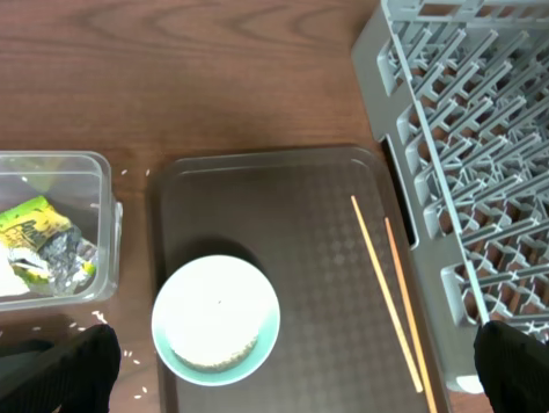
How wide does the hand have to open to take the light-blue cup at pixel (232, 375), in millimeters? 120 millimeters
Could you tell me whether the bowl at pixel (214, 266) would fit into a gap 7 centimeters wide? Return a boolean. false
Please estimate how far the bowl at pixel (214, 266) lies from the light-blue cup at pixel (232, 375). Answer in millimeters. 104 millimeters
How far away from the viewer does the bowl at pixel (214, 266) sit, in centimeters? 37.9 centimeters
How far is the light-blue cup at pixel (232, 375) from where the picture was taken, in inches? 13.8 inches
